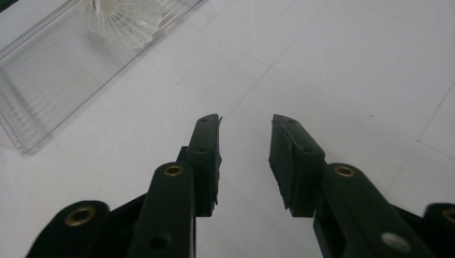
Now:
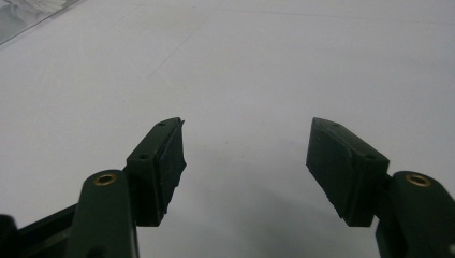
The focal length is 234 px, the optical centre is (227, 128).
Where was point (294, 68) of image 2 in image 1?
out of view
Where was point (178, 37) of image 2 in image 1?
hidden
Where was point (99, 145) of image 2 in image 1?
out of view
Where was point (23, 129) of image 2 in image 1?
out of view
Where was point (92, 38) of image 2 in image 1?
hidden
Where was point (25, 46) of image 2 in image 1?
[107, 119]
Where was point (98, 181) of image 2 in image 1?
on the gripper
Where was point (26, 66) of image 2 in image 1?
[111, 175]
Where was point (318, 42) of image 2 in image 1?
out of view
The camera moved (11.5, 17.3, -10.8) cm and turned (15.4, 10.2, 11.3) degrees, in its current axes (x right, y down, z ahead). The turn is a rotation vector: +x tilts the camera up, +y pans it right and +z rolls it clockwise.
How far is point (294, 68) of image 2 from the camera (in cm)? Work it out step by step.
Match in image 1: out of view, so can't triangulate
Depth ≈ 19.1 cm
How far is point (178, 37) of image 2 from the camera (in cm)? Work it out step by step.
Match in image 1: hidden, so can't triangulate
Depth ≈ 24.9 cm
